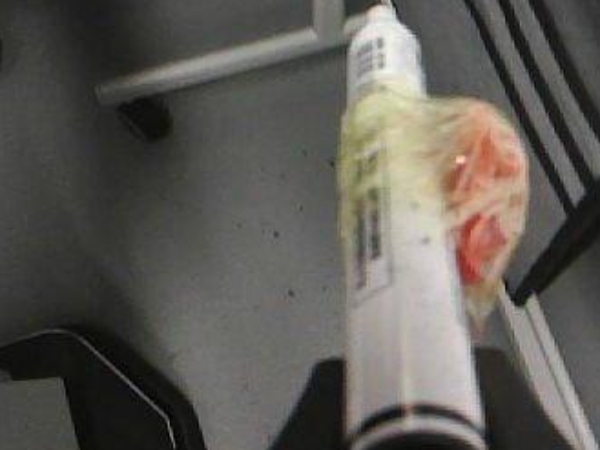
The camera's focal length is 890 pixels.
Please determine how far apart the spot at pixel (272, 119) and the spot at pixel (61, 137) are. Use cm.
27.3
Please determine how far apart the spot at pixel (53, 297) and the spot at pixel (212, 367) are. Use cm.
21.3
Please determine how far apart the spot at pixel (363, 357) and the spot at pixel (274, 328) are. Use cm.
103.7
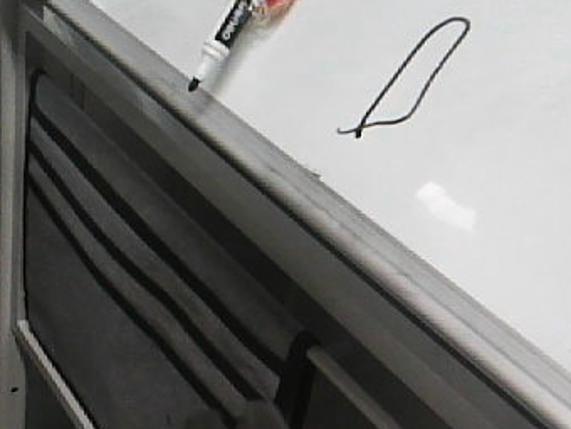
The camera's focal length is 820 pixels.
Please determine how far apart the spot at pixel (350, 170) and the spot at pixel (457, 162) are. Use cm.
5.5
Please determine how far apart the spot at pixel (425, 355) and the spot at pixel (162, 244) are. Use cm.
27.6
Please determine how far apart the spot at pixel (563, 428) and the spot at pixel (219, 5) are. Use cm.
31.2
